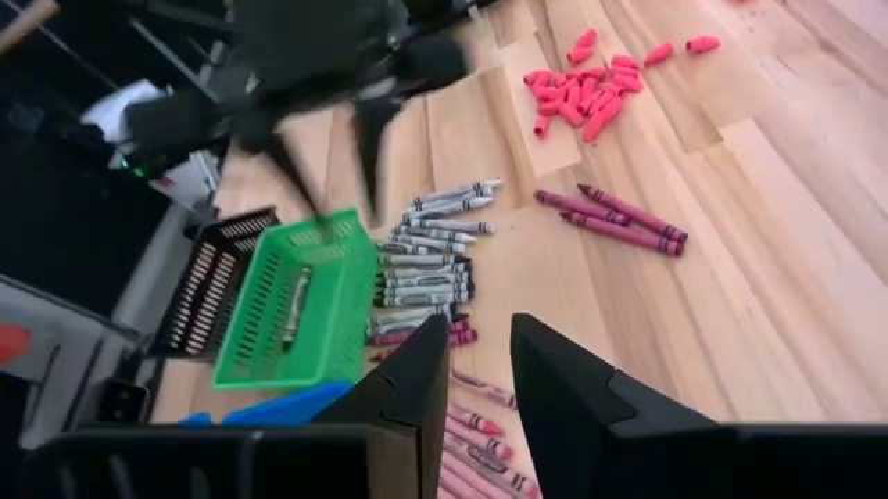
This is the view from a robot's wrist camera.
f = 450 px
Where is the blue basket seen at (292, 409) left-right relative to the gripper fingers, and how far (cm)? Positive means right.
=> -11.4
Would the hand remain short of the maroon crayon seen at (597, 194) following a 50 cm forward move along its axis?
=> No.
In the camera on the hand, the green basket seen at (242, 358) is how much up or down from the gripper center line (cm)? Positive means down.
=> 15.9
In the tool frame, what's the up-or-down component of the offset to the blue basket seen at (292, 409) from the tool axis (cm)? Positive means down.
=> 15.7
How far left or right of the fingertips is the maroon crayon seen at (597, 194) (cm)? Use signs: + is right.
=> 10.9
Say whether the arm needs to shift left or right to align with the green basket seen at (242, 358).
=> left
if the hand moves 10 cm straight ahead, does it still fall short of the green basket seen at (242, 358)
=> Yes.
